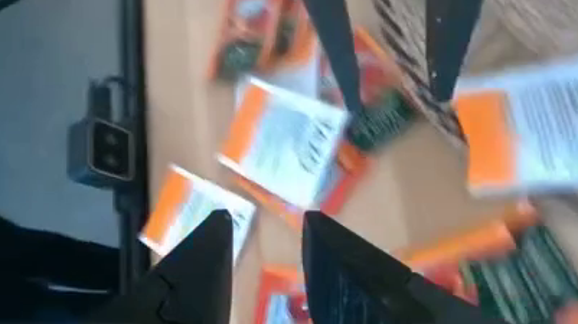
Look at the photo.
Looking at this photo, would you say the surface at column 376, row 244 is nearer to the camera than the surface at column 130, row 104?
Yes.
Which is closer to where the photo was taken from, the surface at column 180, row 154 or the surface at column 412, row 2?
The surface at column 412, row 2.
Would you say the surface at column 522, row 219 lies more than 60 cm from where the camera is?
No.
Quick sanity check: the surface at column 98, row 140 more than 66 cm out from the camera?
No.
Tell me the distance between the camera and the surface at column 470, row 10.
14.8 cm.
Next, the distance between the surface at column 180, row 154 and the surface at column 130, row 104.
7.2 cm.
